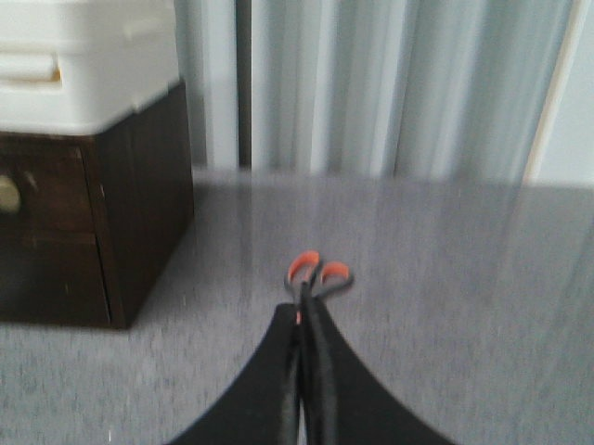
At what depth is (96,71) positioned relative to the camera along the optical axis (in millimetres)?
357

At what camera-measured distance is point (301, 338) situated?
0.092 meters

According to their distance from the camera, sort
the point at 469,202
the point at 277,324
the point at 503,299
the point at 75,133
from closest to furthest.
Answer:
the point at 277,324
the point at 75,133
the point at 503,299
the point at 469,202

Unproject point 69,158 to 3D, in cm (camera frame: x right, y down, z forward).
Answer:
(-17.5, -4.2, 35.8)

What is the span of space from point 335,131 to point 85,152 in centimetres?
51.3

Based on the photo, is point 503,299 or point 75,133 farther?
point 503,299

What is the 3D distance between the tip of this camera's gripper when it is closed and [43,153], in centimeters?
32.4

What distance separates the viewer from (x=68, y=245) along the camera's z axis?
0.397 metres

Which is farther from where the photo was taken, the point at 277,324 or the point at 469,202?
the point at 469,202

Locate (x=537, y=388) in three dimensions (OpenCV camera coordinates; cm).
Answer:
(22.1, 16.1, 41.8)

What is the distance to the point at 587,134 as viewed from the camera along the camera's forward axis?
2.546 feet

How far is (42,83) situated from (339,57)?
0.497 metres

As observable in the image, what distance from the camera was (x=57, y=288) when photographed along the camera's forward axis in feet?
1.395

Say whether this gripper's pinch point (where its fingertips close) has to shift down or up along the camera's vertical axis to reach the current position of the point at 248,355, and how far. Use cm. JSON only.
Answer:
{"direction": "down", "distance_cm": 10.6}

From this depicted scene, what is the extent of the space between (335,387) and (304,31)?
72.8cm

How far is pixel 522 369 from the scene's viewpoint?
1.436 feet

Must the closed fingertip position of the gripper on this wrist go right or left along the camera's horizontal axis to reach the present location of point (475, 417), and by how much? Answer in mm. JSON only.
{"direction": "right", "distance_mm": 150}

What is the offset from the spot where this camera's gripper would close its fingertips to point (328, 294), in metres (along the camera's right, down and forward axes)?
(0.036, 0.062, 0.405)

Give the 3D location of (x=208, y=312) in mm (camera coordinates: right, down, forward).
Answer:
(-91, 108, 487)

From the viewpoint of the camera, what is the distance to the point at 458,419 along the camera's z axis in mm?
385

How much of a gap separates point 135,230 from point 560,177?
73.2cm

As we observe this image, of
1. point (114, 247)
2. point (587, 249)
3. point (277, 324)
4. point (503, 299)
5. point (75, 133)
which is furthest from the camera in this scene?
point (587, 249)

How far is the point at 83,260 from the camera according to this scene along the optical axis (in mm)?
405

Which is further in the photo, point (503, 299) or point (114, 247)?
point (503, 299)

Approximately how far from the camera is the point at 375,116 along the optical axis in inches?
30.92

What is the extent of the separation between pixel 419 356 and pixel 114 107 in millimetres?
363

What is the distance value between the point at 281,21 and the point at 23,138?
0.480 m
